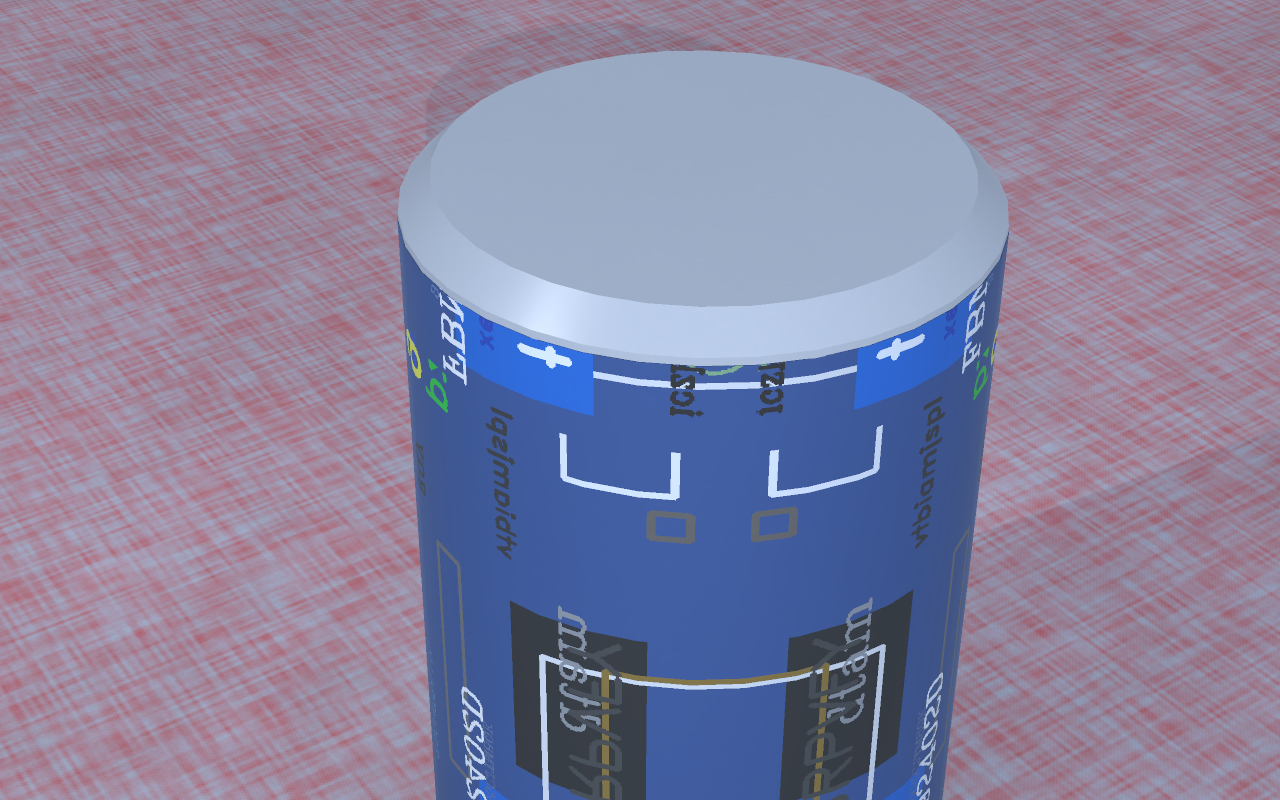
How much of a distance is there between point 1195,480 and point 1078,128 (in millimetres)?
144

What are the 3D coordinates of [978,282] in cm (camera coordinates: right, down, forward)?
(3.9, -1.3, 24.0)

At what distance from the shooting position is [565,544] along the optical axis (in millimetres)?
245

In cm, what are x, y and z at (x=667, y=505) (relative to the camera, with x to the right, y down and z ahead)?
(0.3, 1.2, 23.7)

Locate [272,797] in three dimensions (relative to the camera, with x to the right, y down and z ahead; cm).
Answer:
(-5.6, 6.0, 31.9)

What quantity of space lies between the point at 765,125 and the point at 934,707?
7.9 centimetres

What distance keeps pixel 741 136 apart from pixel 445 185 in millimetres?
38

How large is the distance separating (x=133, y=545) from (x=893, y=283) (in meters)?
0.18

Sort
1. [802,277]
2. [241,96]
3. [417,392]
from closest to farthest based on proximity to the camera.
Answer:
[802,277] < [417,392] < [241,96]

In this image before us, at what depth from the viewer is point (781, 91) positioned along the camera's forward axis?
0.27 metres

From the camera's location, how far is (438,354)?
246 mm

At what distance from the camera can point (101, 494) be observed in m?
0.38

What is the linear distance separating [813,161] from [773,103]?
16 mm

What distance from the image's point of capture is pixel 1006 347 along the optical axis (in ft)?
1.40

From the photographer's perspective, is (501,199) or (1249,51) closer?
(501,199)

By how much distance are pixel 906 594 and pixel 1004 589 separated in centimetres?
11.0

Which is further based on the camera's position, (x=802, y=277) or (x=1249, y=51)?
(x=1249, y=51)

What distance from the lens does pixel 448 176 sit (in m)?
0.25

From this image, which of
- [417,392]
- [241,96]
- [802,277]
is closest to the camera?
[802,277]

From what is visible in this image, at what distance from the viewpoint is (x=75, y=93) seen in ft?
1.71

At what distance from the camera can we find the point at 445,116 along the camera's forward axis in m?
0.51

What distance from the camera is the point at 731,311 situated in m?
0.23

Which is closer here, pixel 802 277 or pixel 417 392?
pixel 802 277
